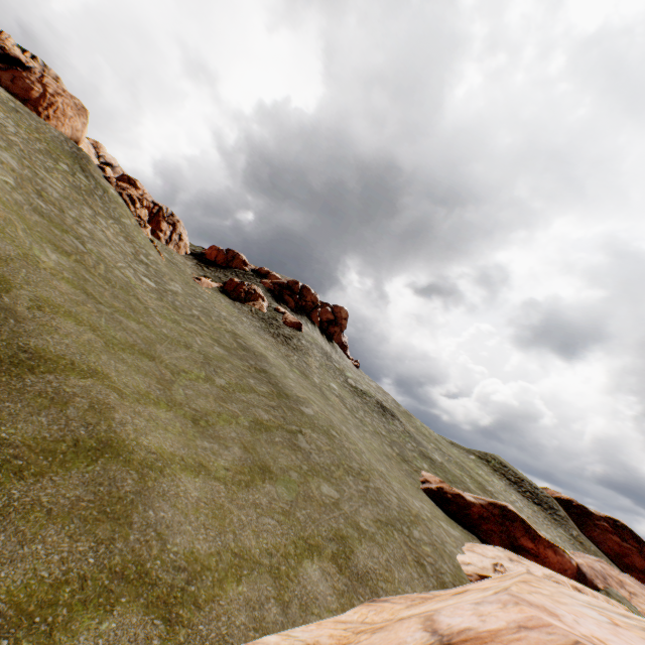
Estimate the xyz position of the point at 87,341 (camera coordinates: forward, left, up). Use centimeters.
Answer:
(1131, 825, -65)

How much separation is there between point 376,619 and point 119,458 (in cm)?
742

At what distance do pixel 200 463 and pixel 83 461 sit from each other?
11.8 feet

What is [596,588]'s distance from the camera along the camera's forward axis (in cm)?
2786

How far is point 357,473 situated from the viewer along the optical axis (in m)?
17.2

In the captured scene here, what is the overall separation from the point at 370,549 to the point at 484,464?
54671mm

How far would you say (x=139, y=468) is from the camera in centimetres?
812

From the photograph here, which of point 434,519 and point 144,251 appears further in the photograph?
point 144,251

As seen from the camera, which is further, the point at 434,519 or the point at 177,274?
the point at 177,274

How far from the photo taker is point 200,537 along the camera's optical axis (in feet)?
25.5

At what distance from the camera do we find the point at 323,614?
8273 millimetres

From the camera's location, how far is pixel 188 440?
11.0 meters

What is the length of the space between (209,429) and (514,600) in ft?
34.1

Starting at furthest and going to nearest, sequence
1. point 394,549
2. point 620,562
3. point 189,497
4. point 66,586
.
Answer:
point 620,562 > point 394,549 > point 189,497 > point 66,586

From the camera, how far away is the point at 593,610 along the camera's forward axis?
242 inches

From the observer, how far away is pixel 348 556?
10.9m

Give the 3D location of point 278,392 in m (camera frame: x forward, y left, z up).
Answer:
(20.94, 2.85, -4.55)

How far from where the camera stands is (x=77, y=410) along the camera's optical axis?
8.45 meters

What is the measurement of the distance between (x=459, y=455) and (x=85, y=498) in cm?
5635

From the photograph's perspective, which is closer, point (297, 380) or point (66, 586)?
point (66, 586)

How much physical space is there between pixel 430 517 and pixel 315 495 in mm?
10851

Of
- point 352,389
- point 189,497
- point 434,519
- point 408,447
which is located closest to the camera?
point 189,497

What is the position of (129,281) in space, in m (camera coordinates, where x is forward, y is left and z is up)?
(20.45, 12.24, 2.59)
